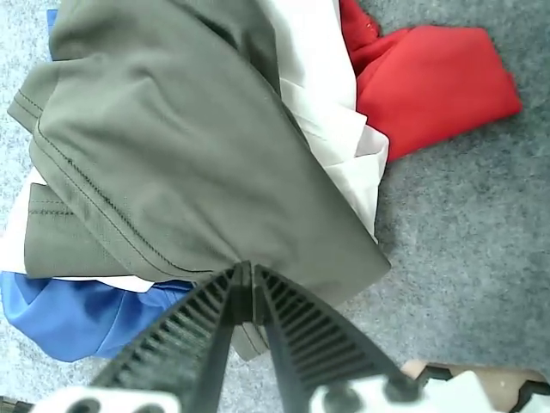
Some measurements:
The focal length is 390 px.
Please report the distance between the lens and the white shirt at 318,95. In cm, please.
19.3 cm
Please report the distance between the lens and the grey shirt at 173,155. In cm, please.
19.9 cm
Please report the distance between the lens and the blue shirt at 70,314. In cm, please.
23.4 cm
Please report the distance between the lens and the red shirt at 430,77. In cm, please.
20.3 cm
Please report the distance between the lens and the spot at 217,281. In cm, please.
12.1 cm
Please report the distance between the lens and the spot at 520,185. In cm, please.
21.8 cm
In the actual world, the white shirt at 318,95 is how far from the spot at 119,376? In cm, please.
15.4 cm
